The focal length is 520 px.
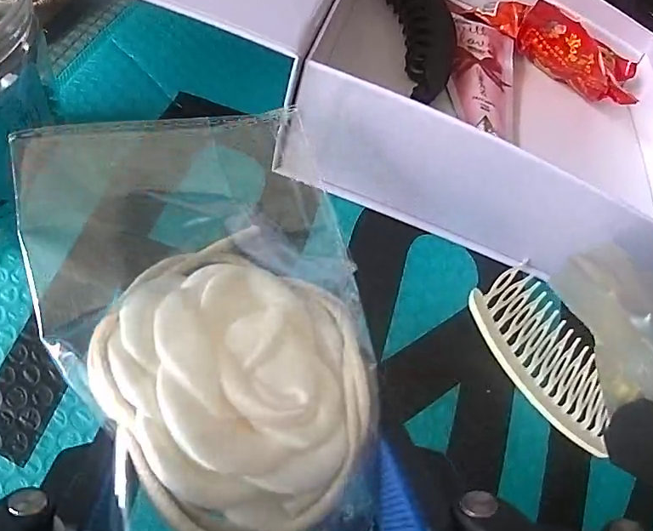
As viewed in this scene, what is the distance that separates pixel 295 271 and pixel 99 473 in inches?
2.49

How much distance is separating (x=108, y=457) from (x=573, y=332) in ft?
0.664

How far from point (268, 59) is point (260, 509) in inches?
8.94

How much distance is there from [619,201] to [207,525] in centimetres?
18.2

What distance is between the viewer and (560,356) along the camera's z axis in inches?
8.25

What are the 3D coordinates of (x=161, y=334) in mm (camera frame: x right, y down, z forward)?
(-31, 13, 95)

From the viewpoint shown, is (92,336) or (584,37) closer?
(92,336)

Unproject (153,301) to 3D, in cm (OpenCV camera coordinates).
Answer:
(-3.4, 0.7, 9.9)

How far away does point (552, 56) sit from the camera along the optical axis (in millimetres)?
295

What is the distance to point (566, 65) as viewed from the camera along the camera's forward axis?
29.3 centimetres

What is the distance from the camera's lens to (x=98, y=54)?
0.762ft

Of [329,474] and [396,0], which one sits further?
[396,0]

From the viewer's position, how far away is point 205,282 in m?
0.105

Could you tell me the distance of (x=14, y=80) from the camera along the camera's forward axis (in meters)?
0.131

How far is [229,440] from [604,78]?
29.7 cm

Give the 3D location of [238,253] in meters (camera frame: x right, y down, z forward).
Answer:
(-0.020, -0.003, 0.116)

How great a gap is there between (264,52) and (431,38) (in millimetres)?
92

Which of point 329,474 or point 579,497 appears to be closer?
point 329,474

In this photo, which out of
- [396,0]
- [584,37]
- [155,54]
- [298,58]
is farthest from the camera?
[396,0]

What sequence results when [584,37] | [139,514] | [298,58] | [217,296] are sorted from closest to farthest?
1. [139,514]
2. [217,296]
3. [298,58]
4. [584,37]

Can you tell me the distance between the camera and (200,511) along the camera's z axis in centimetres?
8.2

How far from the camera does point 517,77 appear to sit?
30.4 centimetres

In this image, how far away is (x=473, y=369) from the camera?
19.6cm
